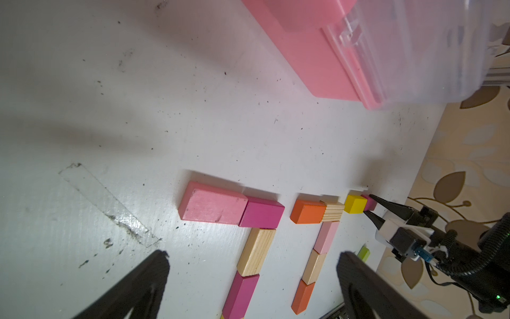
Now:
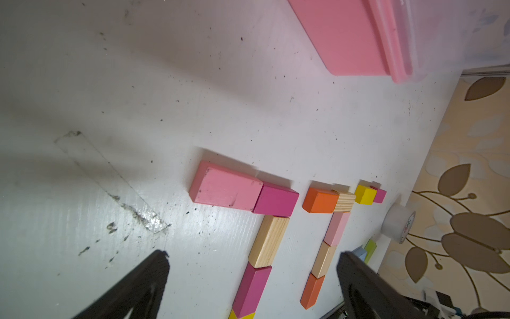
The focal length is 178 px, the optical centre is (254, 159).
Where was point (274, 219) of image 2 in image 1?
[260, 231]
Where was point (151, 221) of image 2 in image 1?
[143, 236]
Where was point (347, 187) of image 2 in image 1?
[337, 197]
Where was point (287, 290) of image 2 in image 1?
[277, 296]
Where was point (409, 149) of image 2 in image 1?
[402, 158]
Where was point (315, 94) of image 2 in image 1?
[299, 115]
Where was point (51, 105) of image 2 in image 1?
[56, 143]
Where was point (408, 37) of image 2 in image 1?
[372, 74]
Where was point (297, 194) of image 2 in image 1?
[283, 207]
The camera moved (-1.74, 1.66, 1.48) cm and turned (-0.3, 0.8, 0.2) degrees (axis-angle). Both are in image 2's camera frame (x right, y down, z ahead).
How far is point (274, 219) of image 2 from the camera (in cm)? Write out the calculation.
In image 1: (260, 231)
Lens distortion: small
Without the rotation = (260, 231) rotated by (0.3, -0.8, -0.2) degrees = (258, 230)
Parallax in x = 258 - 274 = -16 px
Pixels from centre = 258 - 254 = 4 px
Depth = (focal length * move right - pixels from centre * move ahead) / parallax = (178 * (-1.74) - 4 * 1.48) / (-16) = (-309.72 - 5.92) / (-16) = -315.64 / (-16) = 19.7 cm
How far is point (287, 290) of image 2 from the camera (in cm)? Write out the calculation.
In image 1: (277, 296)
Lens distortion: small, but non-square pixels can throw off triangulation
Estimated depth ~ 28.6 cm
